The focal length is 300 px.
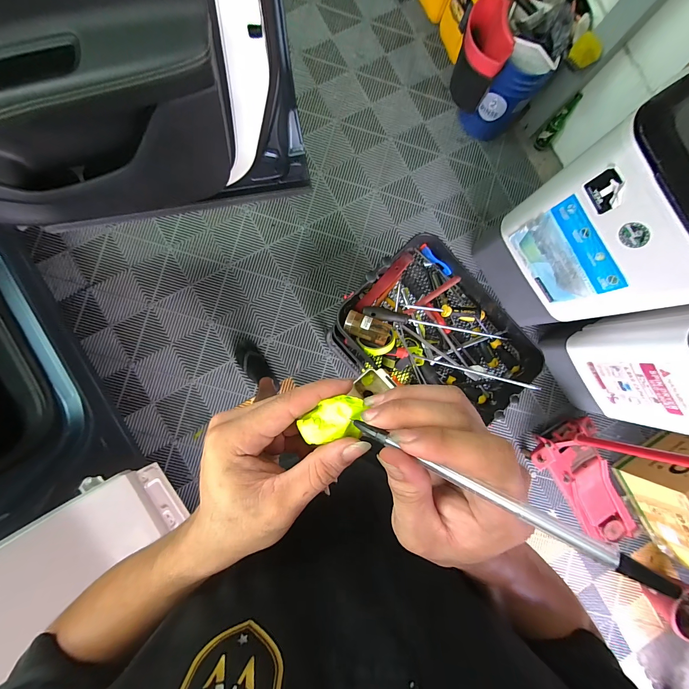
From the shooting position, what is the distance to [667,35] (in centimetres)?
101.1

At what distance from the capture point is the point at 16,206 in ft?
2.648

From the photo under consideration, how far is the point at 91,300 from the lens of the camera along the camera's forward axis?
1.356 meters

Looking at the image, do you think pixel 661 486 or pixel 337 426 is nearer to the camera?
pixel 337 426

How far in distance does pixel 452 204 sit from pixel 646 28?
0.805 metres

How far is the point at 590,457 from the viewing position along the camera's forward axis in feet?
4.330

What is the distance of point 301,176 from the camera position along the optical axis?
1.052 meters

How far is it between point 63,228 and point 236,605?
1470mm

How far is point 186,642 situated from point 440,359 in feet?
2.095

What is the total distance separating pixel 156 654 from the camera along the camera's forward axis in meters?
0.180

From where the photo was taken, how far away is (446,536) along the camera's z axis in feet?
0.540

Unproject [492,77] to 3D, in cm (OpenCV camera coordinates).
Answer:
(57.2, -103.1, 114.9)

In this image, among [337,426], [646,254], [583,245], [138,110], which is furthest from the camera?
[583,245]

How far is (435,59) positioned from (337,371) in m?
1.601

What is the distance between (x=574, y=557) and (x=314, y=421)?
1.932 metres

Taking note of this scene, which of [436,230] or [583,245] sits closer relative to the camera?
[583,245]

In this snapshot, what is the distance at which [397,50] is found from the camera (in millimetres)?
1462

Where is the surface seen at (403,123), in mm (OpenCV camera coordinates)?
(290, -1088, 1465)

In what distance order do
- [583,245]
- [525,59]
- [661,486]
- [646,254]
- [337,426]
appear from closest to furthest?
[337,426] → [646,254] → [583,245] → [525,59] → [661,486]

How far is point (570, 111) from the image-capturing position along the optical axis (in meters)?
1.356

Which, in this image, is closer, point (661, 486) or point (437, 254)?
point (437, 254)

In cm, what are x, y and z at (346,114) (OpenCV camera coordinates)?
(1.2, -112.3, 145.7)

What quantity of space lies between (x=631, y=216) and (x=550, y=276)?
0.335 meters
